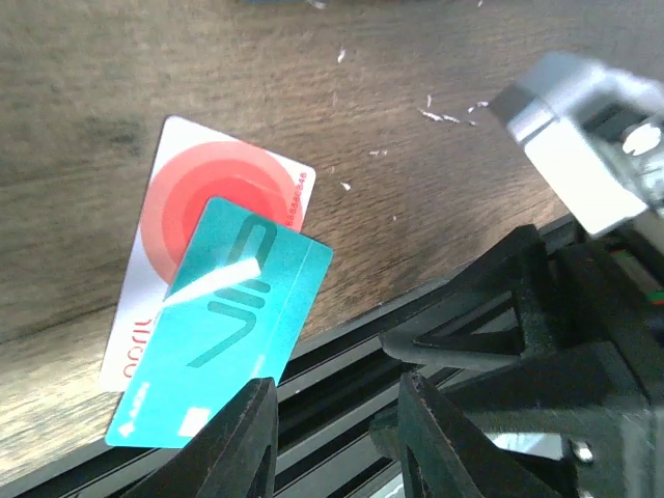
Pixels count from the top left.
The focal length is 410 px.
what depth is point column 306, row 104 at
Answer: 5.6 in
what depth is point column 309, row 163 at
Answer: 5.8 in
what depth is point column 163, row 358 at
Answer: 5.2 in
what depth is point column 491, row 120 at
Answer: 7.9 in
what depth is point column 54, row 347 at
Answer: 4.5 in
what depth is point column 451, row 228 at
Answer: 8.0 in
